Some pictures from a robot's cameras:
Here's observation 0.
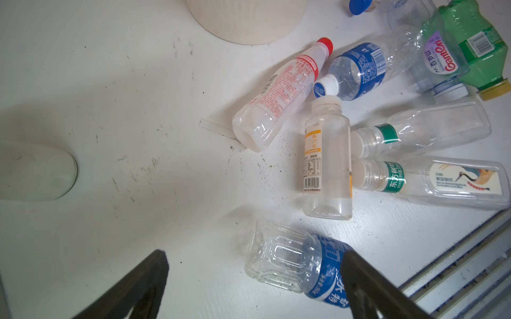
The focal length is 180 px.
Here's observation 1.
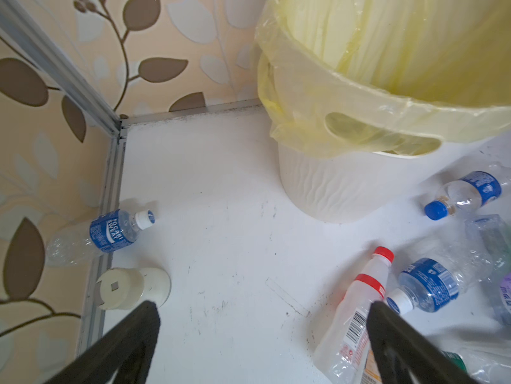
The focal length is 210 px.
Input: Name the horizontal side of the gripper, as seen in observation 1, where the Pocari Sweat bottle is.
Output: left
